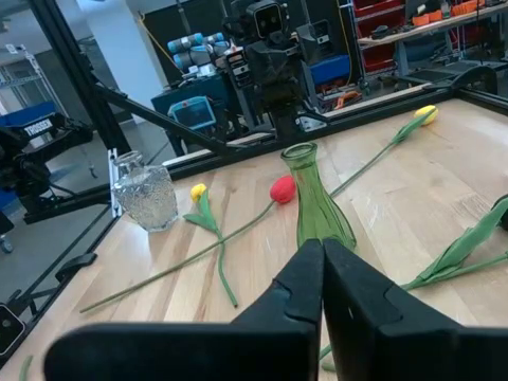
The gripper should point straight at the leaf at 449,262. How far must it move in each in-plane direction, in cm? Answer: Right by 12.9 cm, then down by 11.0 cm
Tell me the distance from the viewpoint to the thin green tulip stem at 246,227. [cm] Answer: 48.4 cm
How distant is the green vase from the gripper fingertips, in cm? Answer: 23.4 cm
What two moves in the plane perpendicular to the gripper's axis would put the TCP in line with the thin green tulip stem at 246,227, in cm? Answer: Left by 7.7 cm, then down by 16.1 cm
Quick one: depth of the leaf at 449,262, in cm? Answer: 30.3 cm
